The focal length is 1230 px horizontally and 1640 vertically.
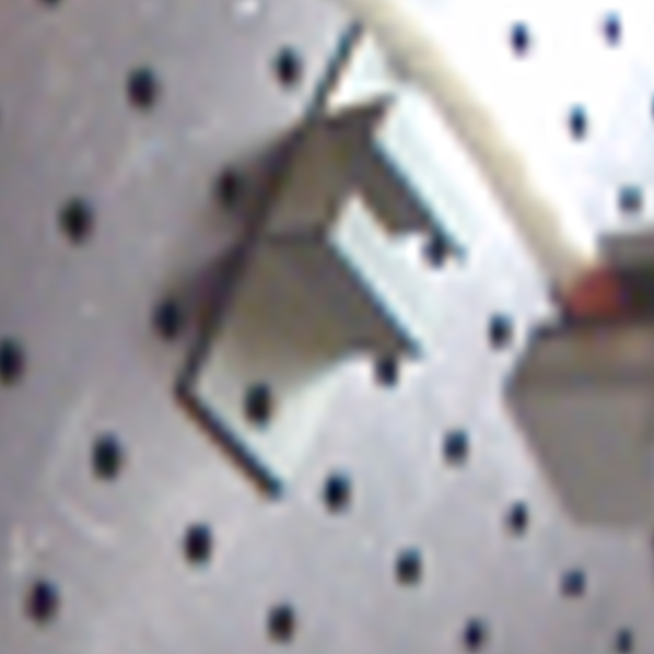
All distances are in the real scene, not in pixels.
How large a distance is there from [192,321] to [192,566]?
1.48 inches

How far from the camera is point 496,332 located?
1.028ft

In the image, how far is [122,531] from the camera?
0.238 metres

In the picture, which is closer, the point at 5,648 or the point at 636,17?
the point at 5,648

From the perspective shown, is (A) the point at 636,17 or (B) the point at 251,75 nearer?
(B) the point at 251,75

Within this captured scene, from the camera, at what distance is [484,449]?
29.3 centimetres

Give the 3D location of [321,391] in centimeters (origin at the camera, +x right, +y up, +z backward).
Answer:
(-0.1, -1.0, -26.1)

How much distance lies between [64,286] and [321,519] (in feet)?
0.230

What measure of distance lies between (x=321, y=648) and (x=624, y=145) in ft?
0.443

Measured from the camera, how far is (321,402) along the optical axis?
26.1 cm

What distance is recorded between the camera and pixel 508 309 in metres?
0.298

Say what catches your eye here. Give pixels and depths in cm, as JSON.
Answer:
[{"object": "grey clip", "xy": [332, 262], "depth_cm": 24.0}]

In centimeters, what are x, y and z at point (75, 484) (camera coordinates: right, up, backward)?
(-4.8, -2.3, -23.2)

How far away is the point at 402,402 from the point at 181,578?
63mm

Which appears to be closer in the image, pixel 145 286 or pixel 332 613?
pixel 145 286

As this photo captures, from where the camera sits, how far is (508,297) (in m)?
0.299

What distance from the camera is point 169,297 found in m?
0.246

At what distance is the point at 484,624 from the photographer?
29.3cm
